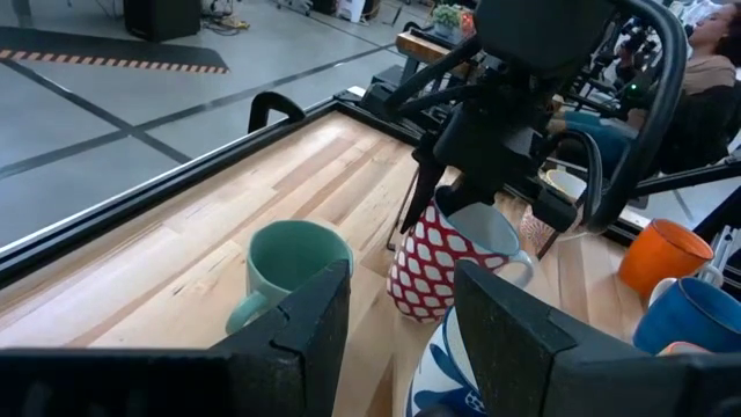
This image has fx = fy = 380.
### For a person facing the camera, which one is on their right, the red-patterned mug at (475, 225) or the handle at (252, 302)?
the handle

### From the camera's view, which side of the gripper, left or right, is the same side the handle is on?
left

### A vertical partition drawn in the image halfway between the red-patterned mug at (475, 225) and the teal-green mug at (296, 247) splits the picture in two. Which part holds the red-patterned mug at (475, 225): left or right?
right

